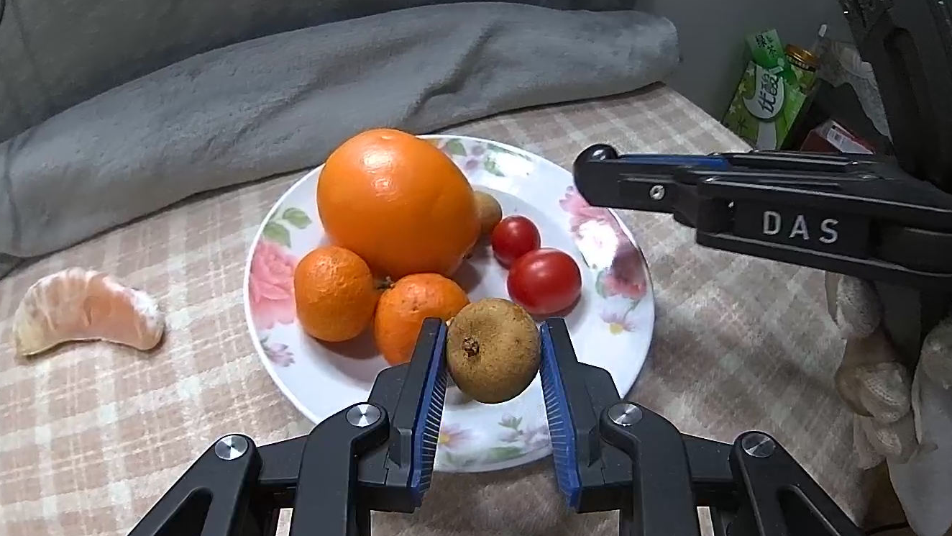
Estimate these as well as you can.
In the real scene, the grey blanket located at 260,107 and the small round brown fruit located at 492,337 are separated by 21 centimeters, point to point.
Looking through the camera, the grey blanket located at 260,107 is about 24 centimeters away.
